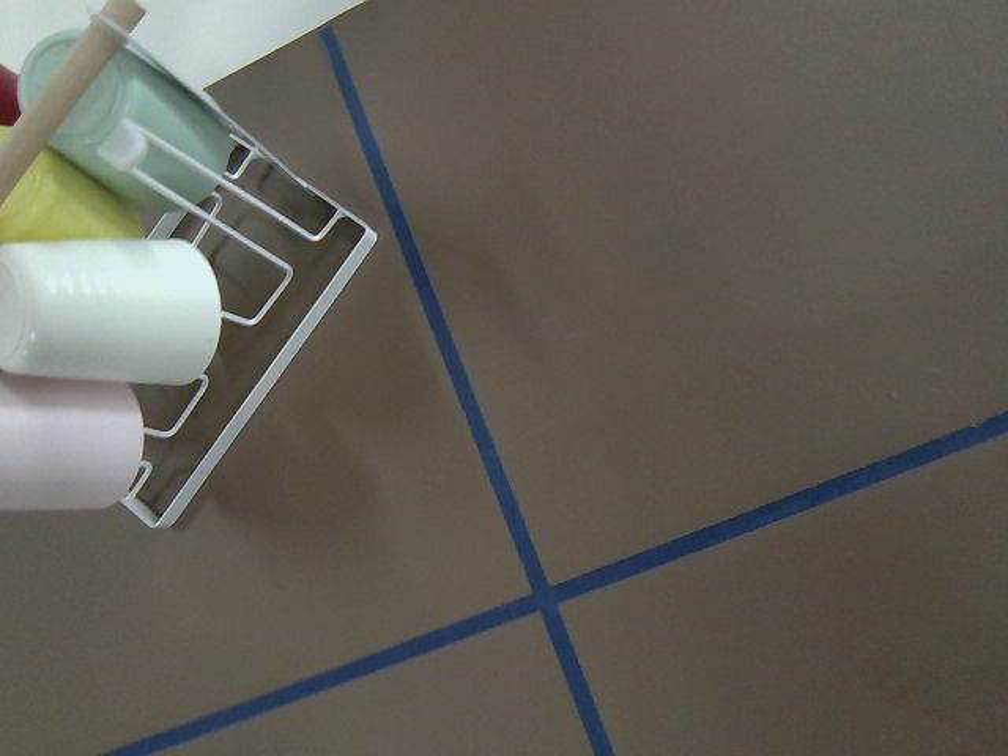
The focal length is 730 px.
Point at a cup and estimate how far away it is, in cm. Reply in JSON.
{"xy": [92, 311], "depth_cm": 32.4}
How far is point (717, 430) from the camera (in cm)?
38.9
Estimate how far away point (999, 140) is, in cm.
38.0
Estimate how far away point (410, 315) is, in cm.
43.9
